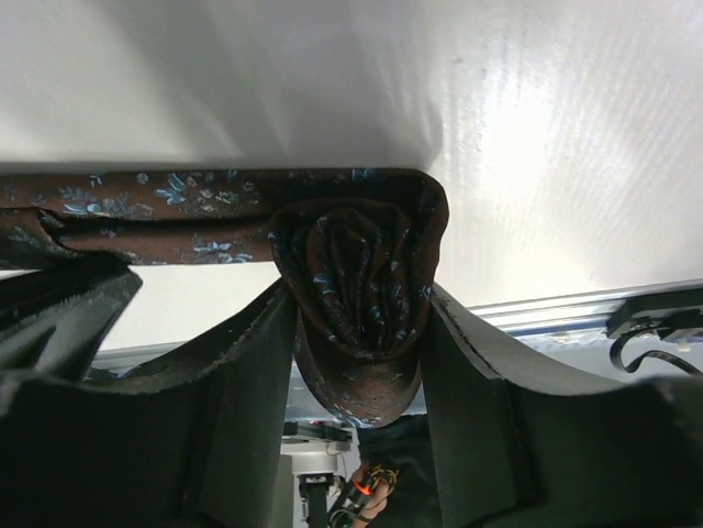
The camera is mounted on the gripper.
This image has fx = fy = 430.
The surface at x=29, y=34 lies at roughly 9 cm from the camera.
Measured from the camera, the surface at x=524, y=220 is 18 cm away.
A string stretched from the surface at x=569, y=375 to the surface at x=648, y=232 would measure 16 cm.
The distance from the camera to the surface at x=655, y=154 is 14 cm.
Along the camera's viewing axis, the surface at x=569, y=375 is 7 cm out.
